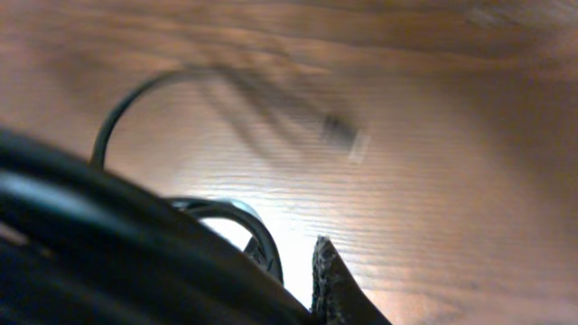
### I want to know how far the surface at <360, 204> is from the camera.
about 9.0 in

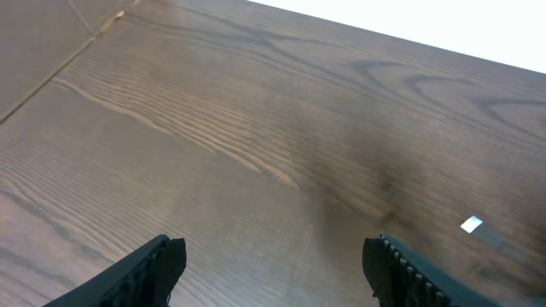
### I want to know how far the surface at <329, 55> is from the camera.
about 19.7 in

